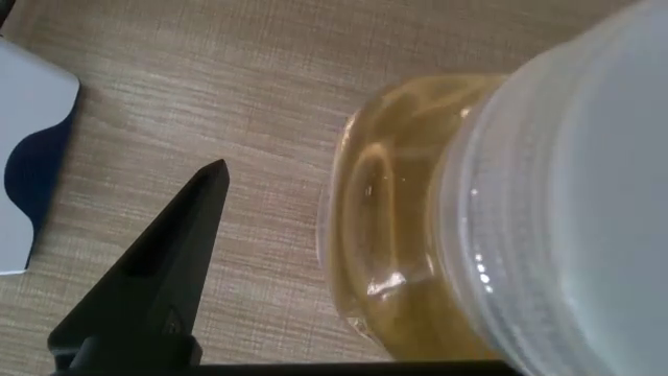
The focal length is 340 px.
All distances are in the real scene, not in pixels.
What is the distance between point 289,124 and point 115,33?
0.117 m

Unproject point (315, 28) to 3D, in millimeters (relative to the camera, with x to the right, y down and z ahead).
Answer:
(-11, -97, 209)

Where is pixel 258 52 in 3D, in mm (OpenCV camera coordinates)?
(-45, -80, 205)

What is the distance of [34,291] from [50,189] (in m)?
0.057

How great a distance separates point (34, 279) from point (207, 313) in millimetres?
94

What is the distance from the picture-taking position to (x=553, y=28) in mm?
219

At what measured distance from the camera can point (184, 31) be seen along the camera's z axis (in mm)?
204

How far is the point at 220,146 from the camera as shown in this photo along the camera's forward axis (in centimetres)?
19.8

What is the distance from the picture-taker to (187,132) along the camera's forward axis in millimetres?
198

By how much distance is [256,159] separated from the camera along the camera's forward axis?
7.82 inches

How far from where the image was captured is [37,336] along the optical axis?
0.180m

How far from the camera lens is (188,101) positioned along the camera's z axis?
0.655 feet

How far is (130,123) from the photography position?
0.643 ft

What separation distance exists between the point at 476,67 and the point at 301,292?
172mm

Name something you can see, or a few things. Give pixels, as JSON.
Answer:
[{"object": "bottle", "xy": [407, 218]}]

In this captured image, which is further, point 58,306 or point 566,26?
point 566,26
